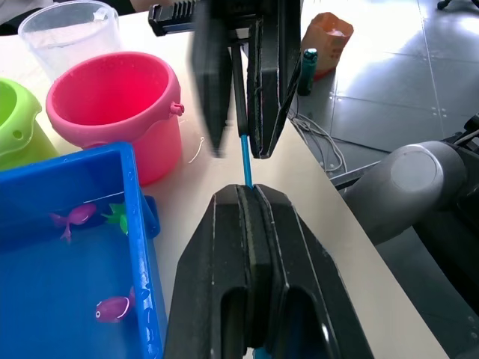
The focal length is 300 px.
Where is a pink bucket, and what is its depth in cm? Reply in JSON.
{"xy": [116, 106], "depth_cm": 30.9}
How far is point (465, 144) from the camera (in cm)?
39.7
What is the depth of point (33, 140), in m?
0.244
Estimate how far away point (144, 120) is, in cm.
23.0
